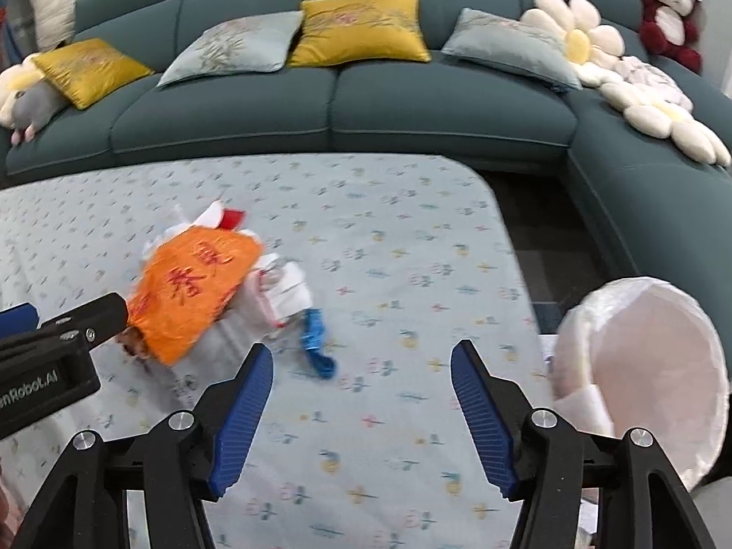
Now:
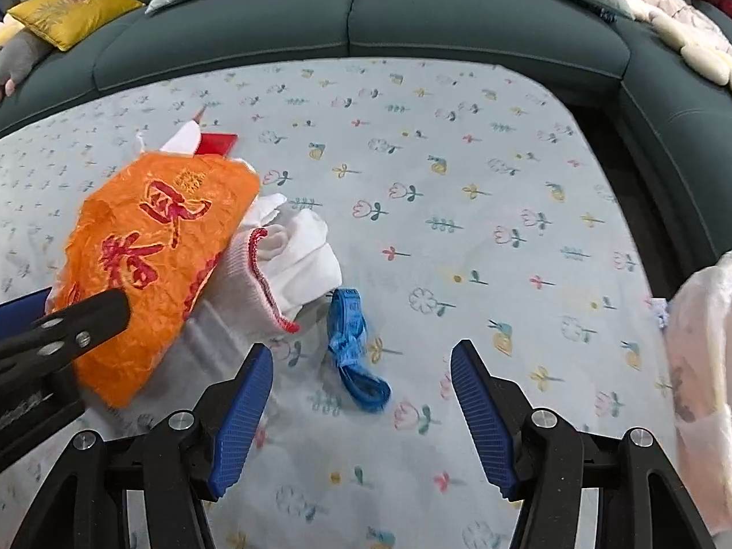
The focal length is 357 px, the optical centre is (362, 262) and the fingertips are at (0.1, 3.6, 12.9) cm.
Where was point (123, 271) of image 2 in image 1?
[182, 287]
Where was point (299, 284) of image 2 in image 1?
[286, 304]
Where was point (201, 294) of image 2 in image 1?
[225, 306]
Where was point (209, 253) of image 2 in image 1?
[232, 283]
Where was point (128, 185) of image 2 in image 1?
[184, 242]
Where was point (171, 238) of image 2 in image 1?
[211, 273]
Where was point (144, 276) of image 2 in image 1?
[194, 290]
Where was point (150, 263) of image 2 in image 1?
[198, 285]
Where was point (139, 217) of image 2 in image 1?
[192, 260]
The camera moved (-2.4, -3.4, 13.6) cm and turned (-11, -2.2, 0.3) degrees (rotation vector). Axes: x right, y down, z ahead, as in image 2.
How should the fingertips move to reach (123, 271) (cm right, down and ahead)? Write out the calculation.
In image 1: (182, 287)
Lens distortion: too large to triangulate
Depth by eye ≈ 12.8 cm
Right of the camera ≈ -10.3 cm
Down from the camera ≈ 0.4 cm
From the fingertips = (right, down, depth) − fingertips = (-10.3, 0.4, 12.8) − (0.1, 3.6, 12.9) = (-10.4, -3.2, -0.1) cm
Between the fingers? no
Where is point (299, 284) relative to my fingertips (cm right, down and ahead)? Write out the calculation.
In image 1: (286, 304)
Lens distortion: small
Without the rotation = (286, 304) rotated by (11, 2.2, -0.3) degrees = (301, 236)
Parallax in y = 236 − 284 = -48 px
Pixels from centre = 236 − 262 = -26 px
Depth = (focal length × move down − pixels from centre × move ahead) ÷ parallax = (357 × (-3.4) − (-26) × 13.6) ÷ (-48) = (-1213.8 − (-353.6)) ÷ (-48) = -860.2 ÷ (-48) = 17.9 cm
Right of the camera = (x − centre x) × depth ÷ focal length = (299 − 362) × 17.9 ÷ 357 = -3.2 cm
Down from the camera = (y − centre y) × depth ÷ focal length = (284 − 262) × 17.9 ÷ 357 = 1.1 cm
From the fingertips = (right, down, depth) − fingertips = (-3.2, 1.1, 17.9) − (0.1, 3.6, 12.9) = (-3.3, -2.5, 5.0) cm
Between the fingers? no
